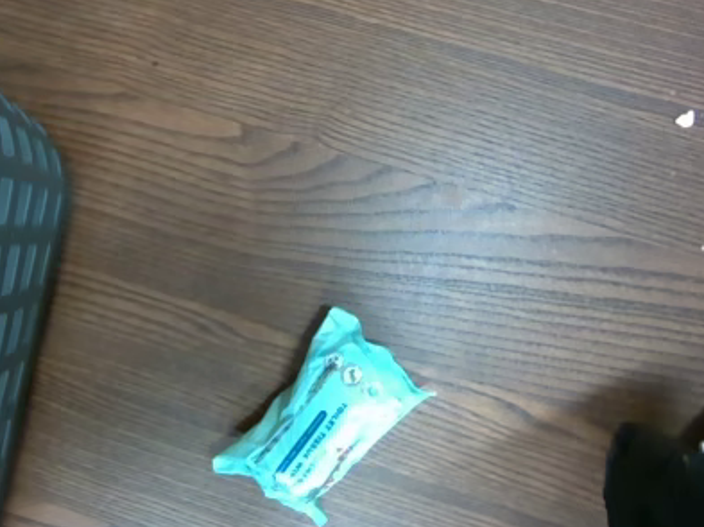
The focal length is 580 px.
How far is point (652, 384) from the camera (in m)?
0.38
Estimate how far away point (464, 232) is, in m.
0.39
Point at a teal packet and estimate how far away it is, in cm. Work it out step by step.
Pixel: (352, 395)
Edges: (269, 497), (384, 348)
Apparent span = sqrt((384 - 269)^2 + (497 - 348)^2) = 188 px
Actual span ≈ 11.6 cm
Distance from the camera = focal length * actual span / apparent span = 580 * 11.6 / 188 = 35.8 cm
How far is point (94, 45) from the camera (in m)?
0.39
